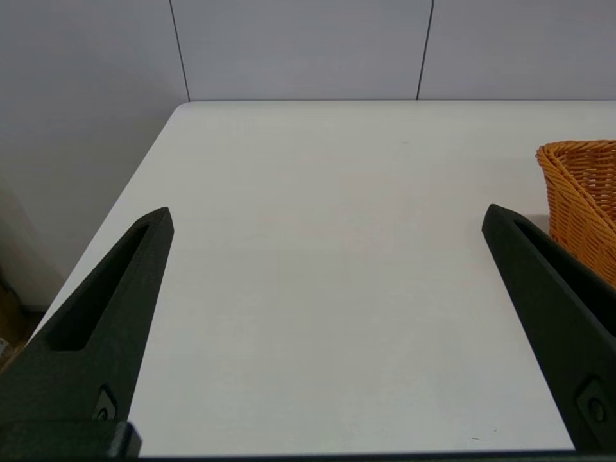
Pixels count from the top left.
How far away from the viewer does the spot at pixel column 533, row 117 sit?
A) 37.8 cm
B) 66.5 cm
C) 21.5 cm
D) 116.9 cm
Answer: B
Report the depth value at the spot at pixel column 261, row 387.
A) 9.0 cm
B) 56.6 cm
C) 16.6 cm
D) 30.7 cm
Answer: D
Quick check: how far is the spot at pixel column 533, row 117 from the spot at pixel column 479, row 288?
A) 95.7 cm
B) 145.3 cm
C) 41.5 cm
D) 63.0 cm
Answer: C
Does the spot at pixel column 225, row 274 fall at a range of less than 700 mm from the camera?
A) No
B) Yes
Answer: B
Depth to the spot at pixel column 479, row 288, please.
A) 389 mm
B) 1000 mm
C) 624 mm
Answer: A
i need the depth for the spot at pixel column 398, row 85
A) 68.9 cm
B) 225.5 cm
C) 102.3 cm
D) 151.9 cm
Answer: A
